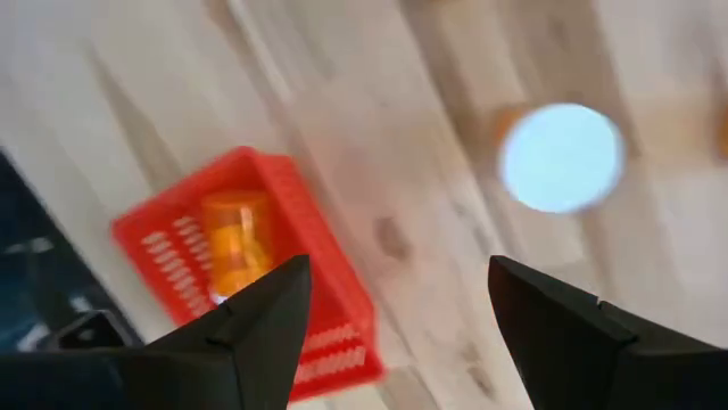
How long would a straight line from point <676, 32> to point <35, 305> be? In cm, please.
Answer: 45.5 centimeters
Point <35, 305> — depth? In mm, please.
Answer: 285 millimeters
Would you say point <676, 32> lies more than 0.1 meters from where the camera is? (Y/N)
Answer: Y
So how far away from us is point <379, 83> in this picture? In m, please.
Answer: 0.216 meters
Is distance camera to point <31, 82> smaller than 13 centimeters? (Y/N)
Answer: N
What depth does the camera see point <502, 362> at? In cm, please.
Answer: 26.2 centimeters
